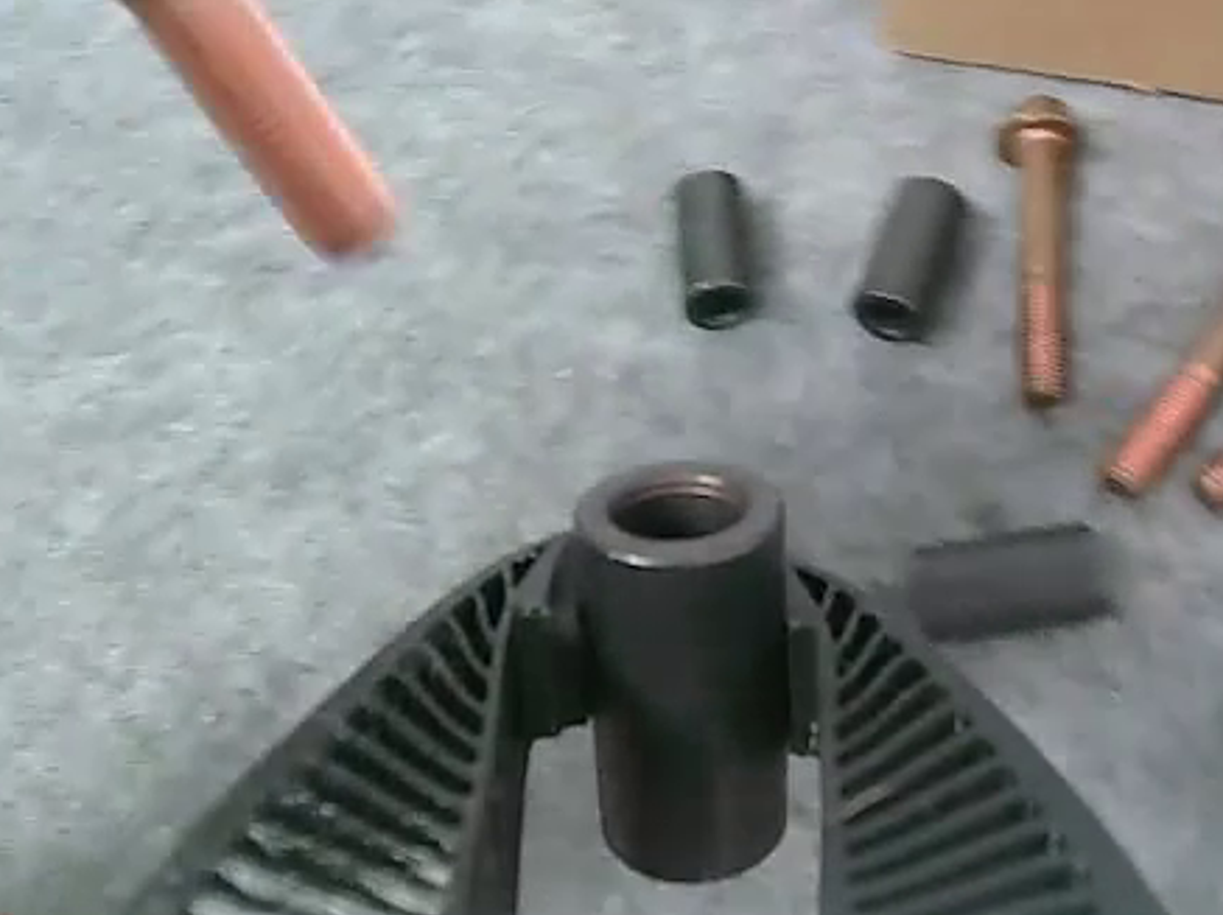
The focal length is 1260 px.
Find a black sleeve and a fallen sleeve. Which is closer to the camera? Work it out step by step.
Black sleeve: at (675, 723), depth ≈ 12.1 cm
Fallen sleeve: at (1011, 580), depth ≈ 23.3 cm
Depths: 12.1 < 23.3
Closer: black sleeve
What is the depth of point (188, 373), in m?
0.311
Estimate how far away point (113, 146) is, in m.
0.360
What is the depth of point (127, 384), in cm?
31.3
